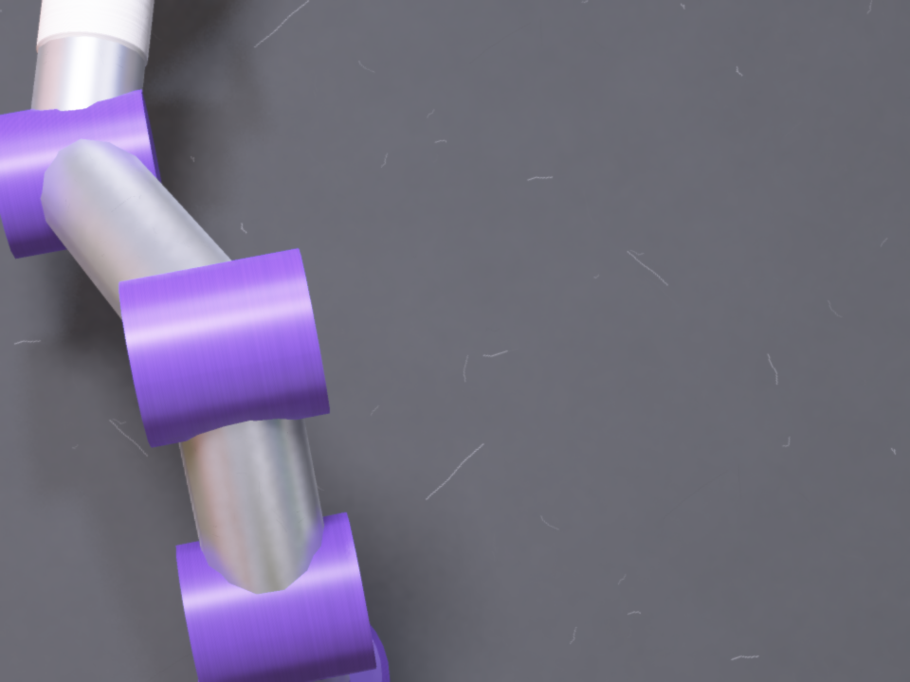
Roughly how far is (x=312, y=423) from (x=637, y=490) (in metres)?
0.195

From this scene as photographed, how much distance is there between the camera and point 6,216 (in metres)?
1.304

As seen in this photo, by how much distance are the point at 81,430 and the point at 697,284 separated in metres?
0.378

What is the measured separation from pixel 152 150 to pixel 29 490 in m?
0.220

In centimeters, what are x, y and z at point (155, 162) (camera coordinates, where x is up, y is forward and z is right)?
(10.1, 135.1, -16.8)

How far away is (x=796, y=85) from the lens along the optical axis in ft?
4.948

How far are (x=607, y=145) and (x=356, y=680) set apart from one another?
1.268 ft

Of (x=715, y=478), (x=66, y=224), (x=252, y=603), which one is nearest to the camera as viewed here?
(x=252, y=603)

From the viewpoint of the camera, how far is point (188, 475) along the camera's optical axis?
1.159 metres

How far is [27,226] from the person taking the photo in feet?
4.295

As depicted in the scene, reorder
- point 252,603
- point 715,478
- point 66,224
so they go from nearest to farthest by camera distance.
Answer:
point 252,603 → point 66,224 → point 715,478

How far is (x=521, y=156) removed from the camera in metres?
1.488

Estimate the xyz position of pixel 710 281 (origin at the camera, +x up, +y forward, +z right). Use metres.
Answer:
(0.036, 1.450, 0.154)

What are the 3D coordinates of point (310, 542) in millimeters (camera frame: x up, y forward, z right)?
(-98, 1168, -70)

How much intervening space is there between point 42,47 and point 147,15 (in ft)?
0.205

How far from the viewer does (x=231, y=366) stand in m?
1.106

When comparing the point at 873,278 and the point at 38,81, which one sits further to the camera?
the point at 873,278

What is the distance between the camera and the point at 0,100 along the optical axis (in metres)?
1.509

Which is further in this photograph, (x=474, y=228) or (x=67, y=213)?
(x=474, y=228)

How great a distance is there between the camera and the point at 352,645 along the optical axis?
1.172m

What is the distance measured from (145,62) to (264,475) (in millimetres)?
325

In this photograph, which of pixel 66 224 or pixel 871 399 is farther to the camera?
pixel 871 399

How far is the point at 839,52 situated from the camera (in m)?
1.518
